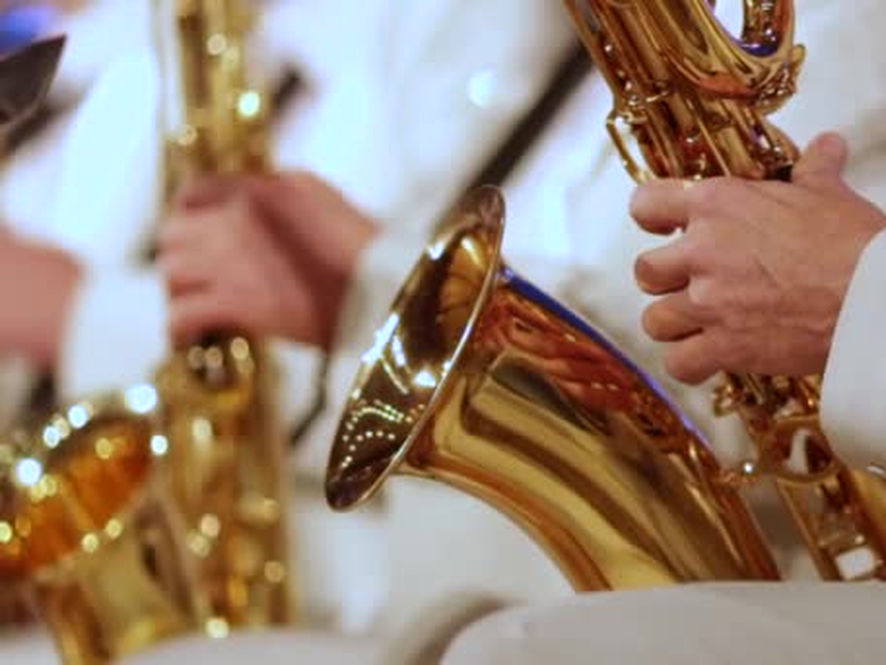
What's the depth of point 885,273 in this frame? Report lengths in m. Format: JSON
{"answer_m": 1.26}
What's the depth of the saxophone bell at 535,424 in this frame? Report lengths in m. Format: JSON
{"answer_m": 1.43}
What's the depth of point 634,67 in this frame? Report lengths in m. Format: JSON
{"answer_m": 1.38}
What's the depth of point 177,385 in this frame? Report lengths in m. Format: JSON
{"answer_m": 1.87}
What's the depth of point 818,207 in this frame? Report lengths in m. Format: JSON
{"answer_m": 1.30}
